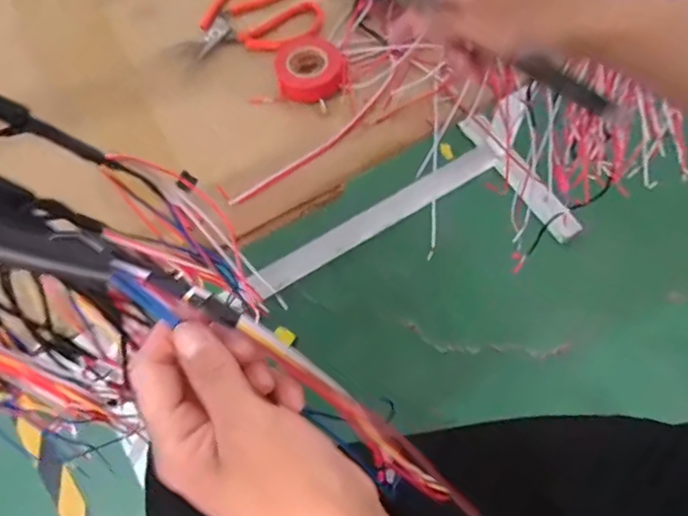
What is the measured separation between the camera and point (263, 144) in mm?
470

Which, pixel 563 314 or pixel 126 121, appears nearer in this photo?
pixel 126 121

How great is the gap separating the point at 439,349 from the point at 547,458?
601mm

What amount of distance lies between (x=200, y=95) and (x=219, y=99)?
0.017 metres

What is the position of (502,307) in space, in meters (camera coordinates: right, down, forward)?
(0.317, 0.100, 1.098)

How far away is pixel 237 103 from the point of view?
48.6cm

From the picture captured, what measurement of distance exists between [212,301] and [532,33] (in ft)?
0.835

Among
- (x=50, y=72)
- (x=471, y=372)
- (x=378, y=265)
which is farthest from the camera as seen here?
(x=378, y=265)

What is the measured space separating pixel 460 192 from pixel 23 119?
978mm

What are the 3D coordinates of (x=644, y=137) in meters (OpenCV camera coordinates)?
(0.292, -0.117, 0.534)

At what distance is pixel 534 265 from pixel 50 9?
3.020 ft

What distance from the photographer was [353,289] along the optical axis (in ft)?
3.600

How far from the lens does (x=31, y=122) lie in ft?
0.969

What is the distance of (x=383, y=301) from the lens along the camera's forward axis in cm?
108.7

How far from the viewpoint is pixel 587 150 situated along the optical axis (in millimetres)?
519

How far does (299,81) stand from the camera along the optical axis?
0.480m

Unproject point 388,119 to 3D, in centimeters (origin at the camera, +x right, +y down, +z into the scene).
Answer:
(3.8, -11.6, 46.3)

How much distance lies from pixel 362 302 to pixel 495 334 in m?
0.269

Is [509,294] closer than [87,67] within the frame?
No

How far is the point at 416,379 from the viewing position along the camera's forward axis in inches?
40.31

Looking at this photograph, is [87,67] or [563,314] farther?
[563,314]

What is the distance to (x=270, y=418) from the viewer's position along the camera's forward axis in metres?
0.216

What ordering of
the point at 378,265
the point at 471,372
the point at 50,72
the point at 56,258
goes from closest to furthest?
the point at 56,258 → the point at 50,72 → the point at 471,372 → the point at 378,265
